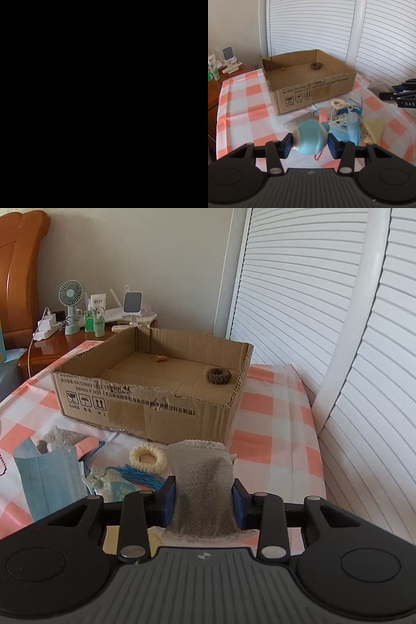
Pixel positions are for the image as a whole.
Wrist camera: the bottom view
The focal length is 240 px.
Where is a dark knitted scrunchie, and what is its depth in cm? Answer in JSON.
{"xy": [219, 375], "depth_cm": 40.8}
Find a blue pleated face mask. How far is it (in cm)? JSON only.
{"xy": [49, 477], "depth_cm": 16.9}
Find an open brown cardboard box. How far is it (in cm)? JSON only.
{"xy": [161, 413], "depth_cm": 27.0}
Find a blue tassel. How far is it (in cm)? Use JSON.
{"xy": [142, 475], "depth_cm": 25.7}
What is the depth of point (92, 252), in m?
0.733
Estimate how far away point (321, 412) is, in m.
0.410
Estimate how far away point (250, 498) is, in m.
0.104
